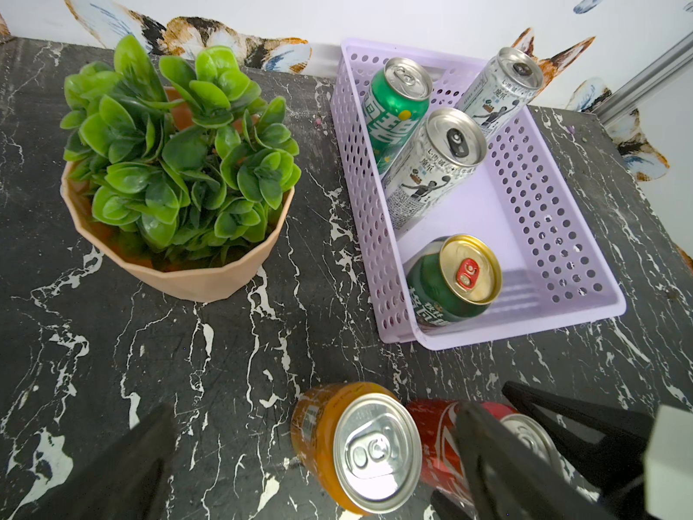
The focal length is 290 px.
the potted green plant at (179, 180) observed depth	15.0 centimeters.
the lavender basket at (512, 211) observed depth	43.3 centimeters.
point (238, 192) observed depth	17.0 centimeters.
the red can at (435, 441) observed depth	22.6 centimeters.
